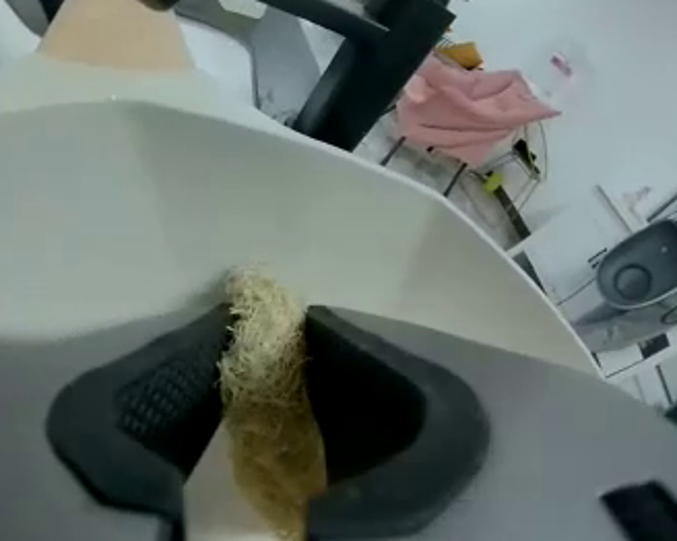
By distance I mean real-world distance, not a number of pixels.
Going straight from the spot at pixel (531, 11) to the spot at pixel (3, 176) covers 140.1 inches.
As for the spot at pixel (531, 11) and the spot at pixel (131, 267), the farther away is the spot at pixel (531, 11).
Seen from the camera, of the spot at pixel (42, 236) and the spot at pixel (411, 120) the further one is the spot at pixel (411, 120).
